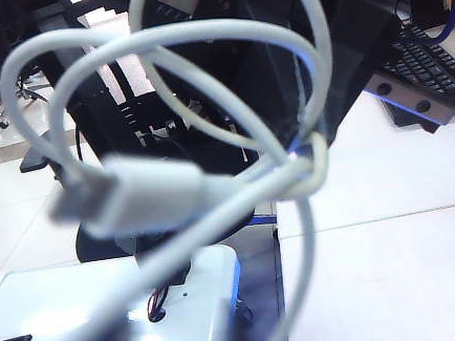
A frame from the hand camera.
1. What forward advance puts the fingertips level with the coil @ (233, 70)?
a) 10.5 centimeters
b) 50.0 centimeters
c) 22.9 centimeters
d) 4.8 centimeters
a
